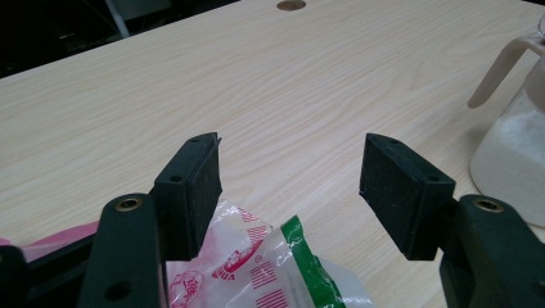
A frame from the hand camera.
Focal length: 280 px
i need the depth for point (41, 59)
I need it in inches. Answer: Approx. 52.5 inches
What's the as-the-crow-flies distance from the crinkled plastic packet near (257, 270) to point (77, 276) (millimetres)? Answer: Approx. 77 millimetres
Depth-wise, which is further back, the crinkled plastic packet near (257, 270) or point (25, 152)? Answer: Point (25, 152)
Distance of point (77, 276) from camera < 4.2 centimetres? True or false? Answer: False
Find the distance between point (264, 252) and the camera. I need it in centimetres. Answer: Approx. 13.1 centimetres
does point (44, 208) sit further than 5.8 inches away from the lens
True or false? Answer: True
